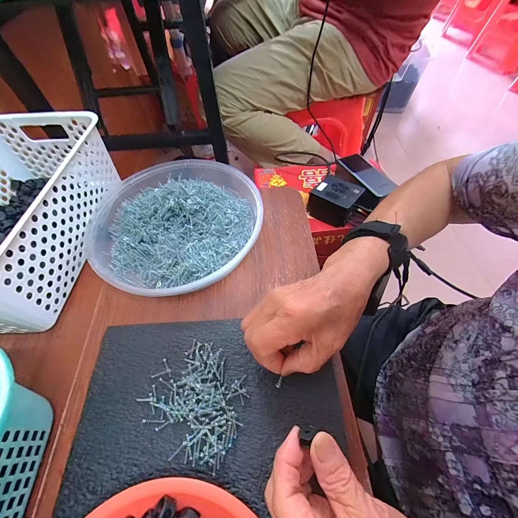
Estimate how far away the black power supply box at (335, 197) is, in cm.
48.2
